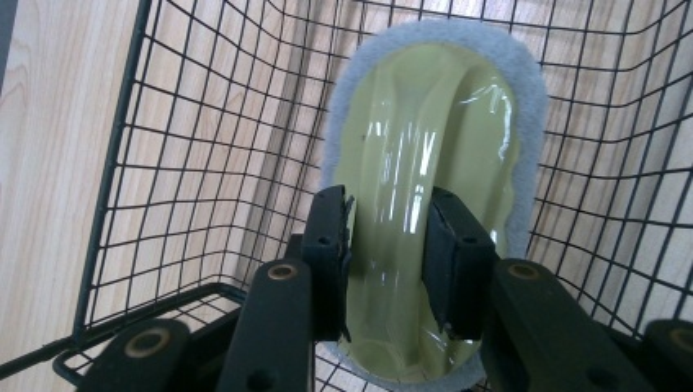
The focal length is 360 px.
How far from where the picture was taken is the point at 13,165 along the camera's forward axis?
237 millimetres

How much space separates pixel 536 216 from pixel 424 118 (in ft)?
0.259

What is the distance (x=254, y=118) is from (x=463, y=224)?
0.129 metres

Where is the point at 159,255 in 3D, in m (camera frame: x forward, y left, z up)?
(0.199, 0.105, -0.033)

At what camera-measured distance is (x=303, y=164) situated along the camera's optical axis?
6.63 inches

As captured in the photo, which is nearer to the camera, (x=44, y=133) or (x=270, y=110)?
(x=270, y=110)

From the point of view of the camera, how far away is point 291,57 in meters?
0.169

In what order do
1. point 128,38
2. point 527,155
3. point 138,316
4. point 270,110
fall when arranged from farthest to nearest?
point 128,38
point 270,110
point 138,316
point 527,155

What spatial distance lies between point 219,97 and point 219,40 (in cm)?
2.9

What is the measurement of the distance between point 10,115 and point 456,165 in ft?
0.969

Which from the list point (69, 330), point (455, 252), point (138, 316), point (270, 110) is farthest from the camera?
point (69, 330)

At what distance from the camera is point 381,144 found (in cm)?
9.2

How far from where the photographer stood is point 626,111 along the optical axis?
13.2 centimetres

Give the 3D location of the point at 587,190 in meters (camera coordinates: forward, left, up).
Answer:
(0.137, -0.093, 0.002)

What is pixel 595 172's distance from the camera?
0.445 ft

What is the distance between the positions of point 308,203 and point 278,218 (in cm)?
1.7

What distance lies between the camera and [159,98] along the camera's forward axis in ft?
0.646

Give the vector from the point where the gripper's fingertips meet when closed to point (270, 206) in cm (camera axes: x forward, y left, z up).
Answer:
(6.1, 4.7, 0.2)

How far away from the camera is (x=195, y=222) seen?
188 millimetres

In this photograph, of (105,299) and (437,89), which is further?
(105,299)

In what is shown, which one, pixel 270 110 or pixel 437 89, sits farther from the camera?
pixel 270 110

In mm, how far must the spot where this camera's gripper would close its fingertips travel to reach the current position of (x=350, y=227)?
22

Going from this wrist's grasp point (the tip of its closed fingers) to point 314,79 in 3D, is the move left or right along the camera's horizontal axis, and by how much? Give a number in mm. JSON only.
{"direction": "left", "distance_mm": 25}

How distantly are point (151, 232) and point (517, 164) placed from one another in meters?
0.189

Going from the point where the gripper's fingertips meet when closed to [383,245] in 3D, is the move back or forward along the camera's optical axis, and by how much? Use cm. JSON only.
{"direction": "back", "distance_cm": 2.3}

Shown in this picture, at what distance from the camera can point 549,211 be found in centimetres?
13.8

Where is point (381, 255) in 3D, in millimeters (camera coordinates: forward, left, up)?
(91, -9, -15)
